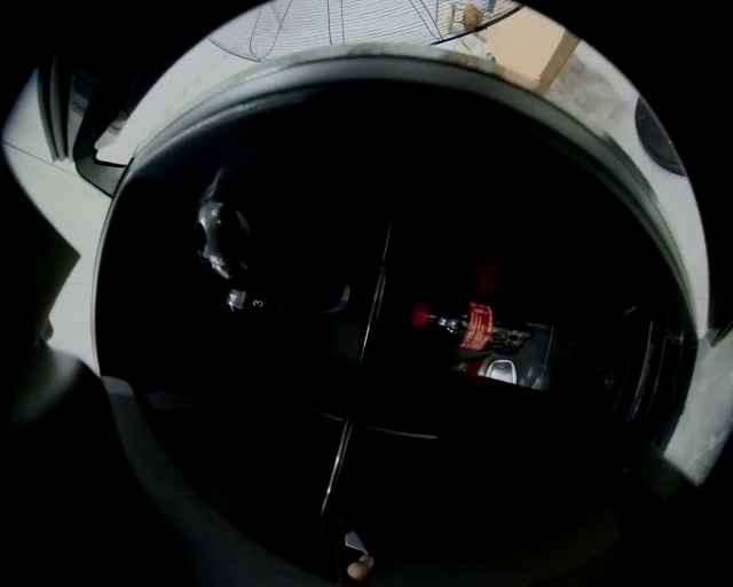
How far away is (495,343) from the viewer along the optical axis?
0.181m

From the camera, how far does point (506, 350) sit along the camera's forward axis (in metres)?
0.181

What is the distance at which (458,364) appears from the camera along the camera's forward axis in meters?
0.239

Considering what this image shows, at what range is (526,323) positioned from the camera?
17.1cm

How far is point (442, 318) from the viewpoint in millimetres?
198

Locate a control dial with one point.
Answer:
[227,245]

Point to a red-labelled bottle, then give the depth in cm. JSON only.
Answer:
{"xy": [474, 325], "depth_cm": 17.5}
